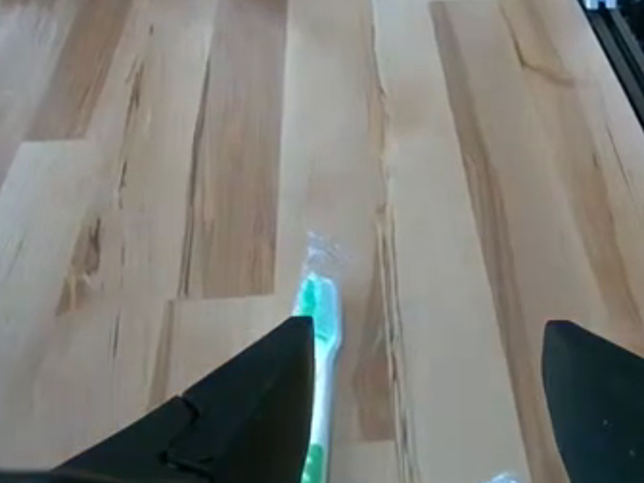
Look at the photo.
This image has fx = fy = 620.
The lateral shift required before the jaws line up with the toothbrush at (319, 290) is 32 mm to the left.
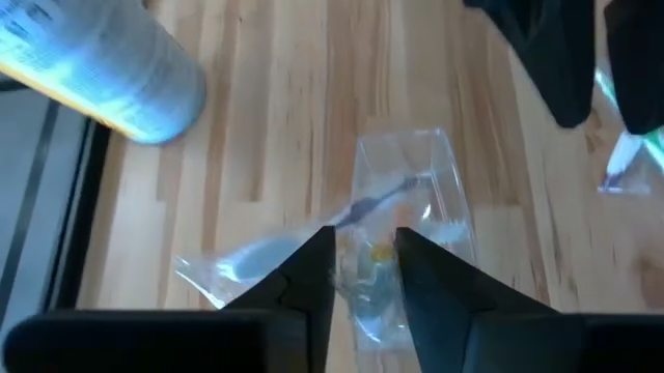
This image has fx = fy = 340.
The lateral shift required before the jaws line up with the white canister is 181 mm to the left.
